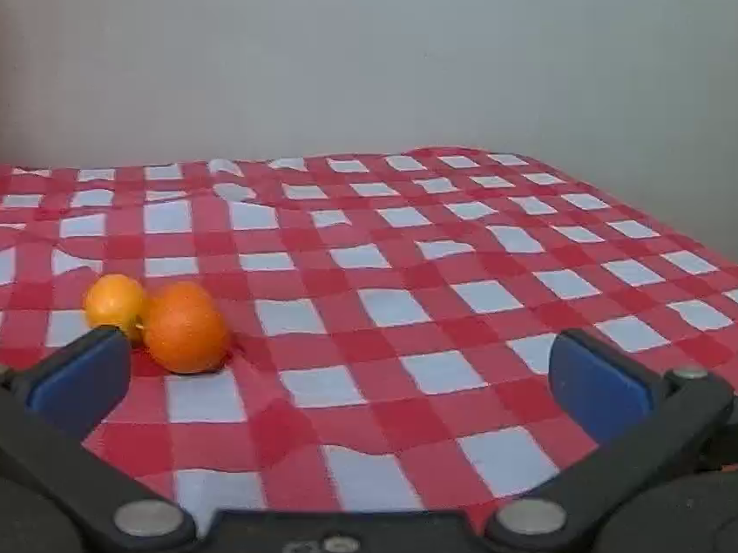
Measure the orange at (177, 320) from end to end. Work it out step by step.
Actual size ≈ 3.8 cm
Edge pixels: (162, 289), (203, 371)
Apparent size = √((203 - 162)² + (371 - 289)²) = 92 px
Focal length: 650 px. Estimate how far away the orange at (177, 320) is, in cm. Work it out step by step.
Distance from the camera = focal length · actual size / apparent size = 650 · 3.8 / 92 = 26.8 cm
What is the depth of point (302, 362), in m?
0.28
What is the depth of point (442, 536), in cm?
5.5
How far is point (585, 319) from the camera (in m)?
0.33
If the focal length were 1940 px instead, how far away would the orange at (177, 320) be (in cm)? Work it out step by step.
Distance from the camera = focal length · actual size / apparent size = 1940 · 3.8 / 92 = 80.1 cm
